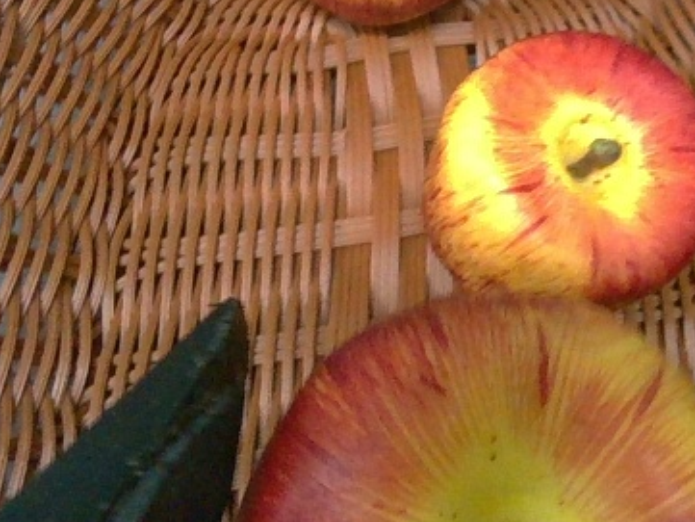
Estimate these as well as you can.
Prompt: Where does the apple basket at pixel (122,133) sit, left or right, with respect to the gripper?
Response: Left

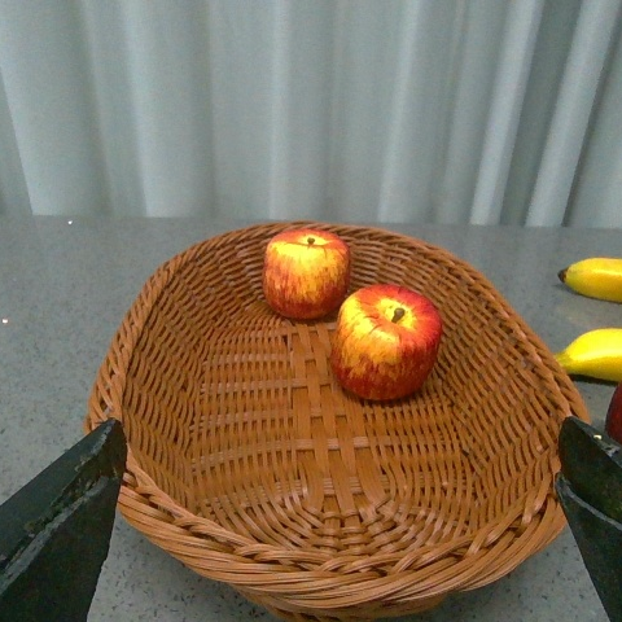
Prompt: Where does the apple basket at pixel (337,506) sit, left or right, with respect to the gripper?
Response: Right

